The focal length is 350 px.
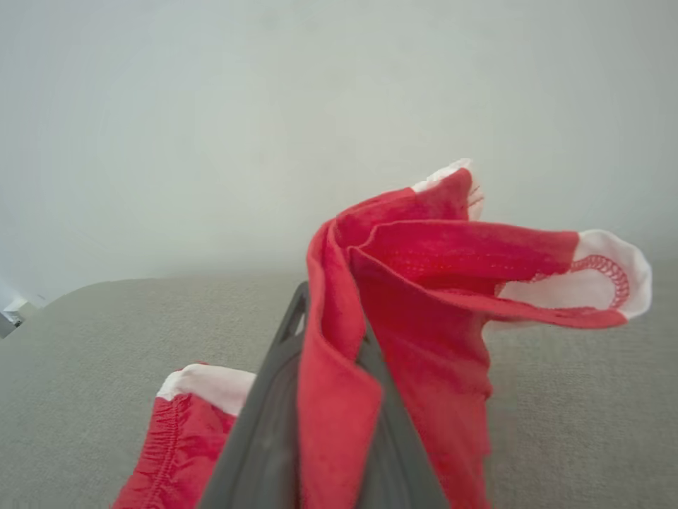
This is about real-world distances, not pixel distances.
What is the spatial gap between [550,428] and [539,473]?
0.025 meters

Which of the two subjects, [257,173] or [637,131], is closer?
[637,131]

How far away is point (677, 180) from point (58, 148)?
76.8cm

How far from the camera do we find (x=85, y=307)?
33.4 centimetres

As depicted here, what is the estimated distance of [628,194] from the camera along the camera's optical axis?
0.356m

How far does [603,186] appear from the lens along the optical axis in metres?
0.358

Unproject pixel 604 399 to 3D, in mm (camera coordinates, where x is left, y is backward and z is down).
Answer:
(-144, -185, 79)

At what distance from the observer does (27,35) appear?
0.392 meters

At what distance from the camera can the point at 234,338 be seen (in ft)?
0.905

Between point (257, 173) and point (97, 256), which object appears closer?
point (257, 173)

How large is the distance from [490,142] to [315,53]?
200 millimetres

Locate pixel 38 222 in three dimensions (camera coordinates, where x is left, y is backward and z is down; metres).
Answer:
(0.541, -0.600, -0.058)

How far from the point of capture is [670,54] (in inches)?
10.98

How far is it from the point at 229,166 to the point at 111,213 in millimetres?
250

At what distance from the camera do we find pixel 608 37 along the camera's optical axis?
0.283 m

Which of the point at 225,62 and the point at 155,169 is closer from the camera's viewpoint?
the point at 225,62

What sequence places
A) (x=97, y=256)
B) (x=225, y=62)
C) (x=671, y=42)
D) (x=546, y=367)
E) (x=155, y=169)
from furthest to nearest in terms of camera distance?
1. (x=97, y=256)
2. (x=155, y=169)
3. (x=225, y=62)
4. (x=671, y=42)
5. (x=546, y=367)

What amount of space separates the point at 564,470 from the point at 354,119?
338mm

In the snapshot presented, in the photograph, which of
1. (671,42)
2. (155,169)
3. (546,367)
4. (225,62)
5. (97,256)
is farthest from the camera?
(97,256)

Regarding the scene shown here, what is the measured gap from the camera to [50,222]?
59.5 centimetres

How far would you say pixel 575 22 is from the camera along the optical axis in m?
0.282

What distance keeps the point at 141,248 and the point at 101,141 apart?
18.8 centimetres

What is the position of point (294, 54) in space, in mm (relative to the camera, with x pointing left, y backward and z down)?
(45, -345, -202)
